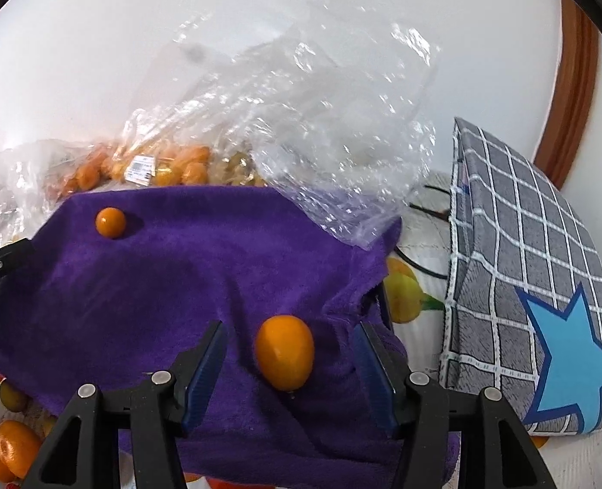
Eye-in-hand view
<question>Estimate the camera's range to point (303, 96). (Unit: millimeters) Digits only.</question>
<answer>235</answer>
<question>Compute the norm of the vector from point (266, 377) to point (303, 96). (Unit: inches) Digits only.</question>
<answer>9.6</answer>
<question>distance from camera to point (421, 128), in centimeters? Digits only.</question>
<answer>17.6</answer>
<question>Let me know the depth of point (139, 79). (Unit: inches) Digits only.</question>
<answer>11.6</answer>
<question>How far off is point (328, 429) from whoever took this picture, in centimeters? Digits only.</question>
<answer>11.2</answer>
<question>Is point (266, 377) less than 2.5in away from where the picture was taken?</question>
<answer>nope</answer>
